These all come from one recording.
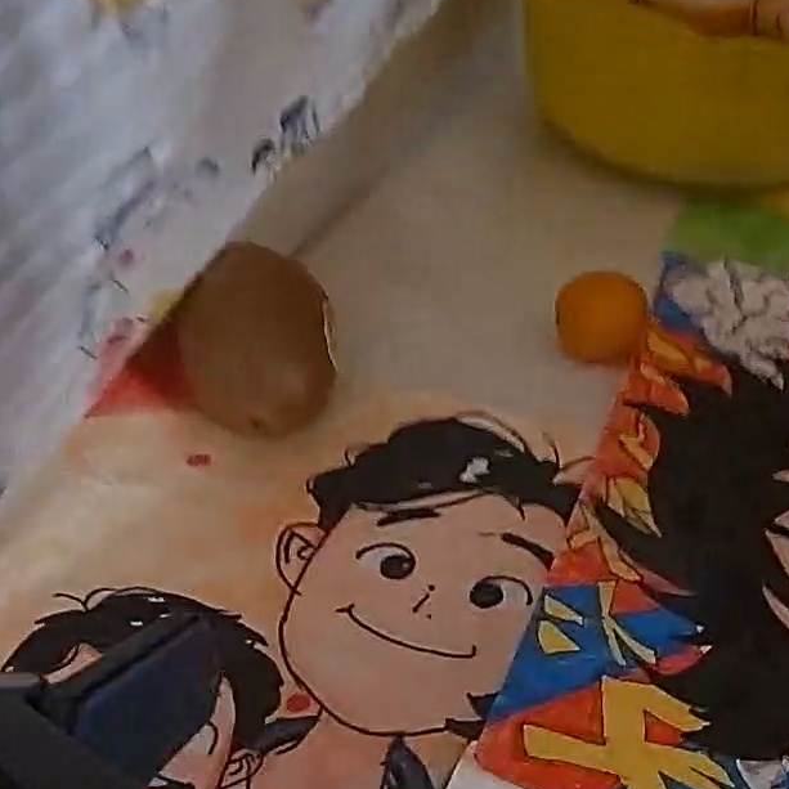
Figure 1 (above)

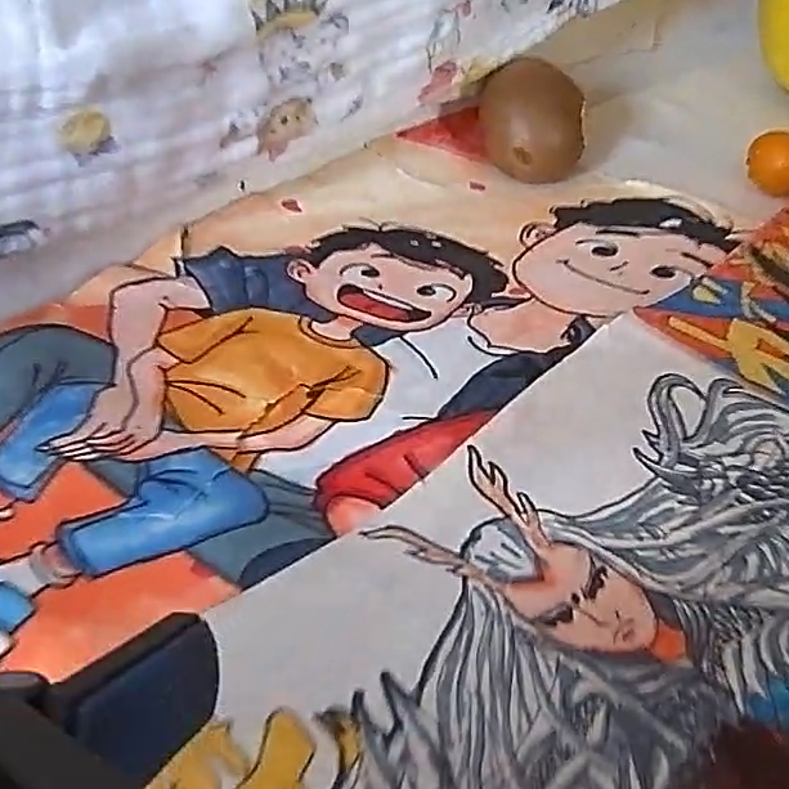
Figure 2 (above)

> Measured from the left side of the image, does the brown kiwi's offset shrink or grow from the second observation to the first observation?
Shrink
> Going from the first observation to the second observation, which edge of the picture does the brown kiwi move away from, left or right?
Left
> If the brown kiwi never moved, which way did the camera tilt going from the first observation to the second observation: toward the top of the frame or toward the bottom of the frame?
Toward the bottom of the frame
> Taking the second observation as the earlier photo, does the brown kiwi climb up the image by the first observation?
No
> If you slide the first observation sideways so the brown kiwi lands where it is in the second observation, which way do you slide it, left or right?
Right
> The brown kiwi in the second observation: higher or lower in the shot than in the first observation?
Higher
